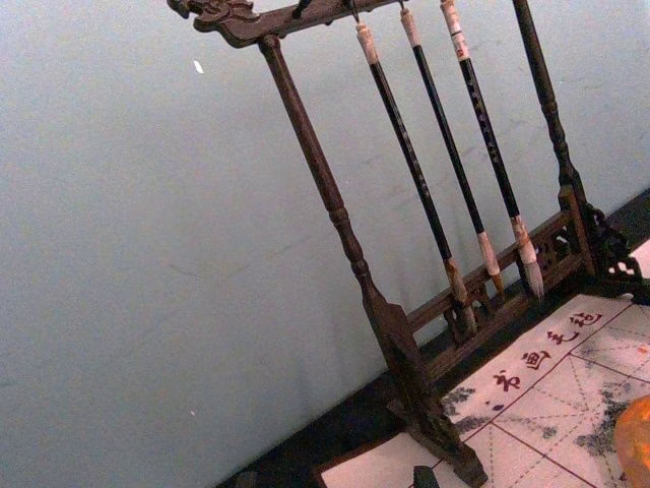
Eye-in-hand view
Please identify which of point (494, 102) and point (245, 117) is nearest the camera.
Of point (245, 117) and point (494, 102), the one nearer the lens is point (245, 117).

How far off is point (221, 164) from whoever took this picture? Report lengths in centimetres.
Along the camera's viewing axis, point (221, 164) is 34.1 cm out.

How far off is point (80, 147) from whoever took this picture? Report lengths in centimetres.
Point (80, 147) has a depth from the camera of 30.1 cm.

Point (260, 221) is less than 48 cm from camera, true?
Yes

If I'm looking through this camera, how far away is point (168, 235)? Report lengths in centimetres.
From where the picture was taken, point (168, 235) is about 32.9 cm away.

